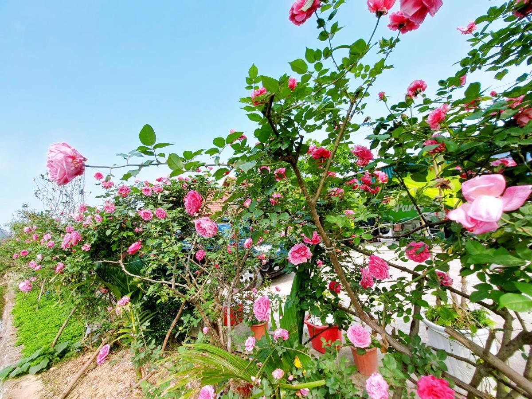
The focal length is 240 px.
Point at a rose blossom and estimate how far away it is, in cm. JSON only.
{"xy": [64, 163], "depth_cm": 56.5}
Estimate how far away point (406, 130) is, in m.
0.647
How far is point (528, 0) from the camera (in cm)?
62.0
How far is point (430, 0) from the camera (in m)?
0.494
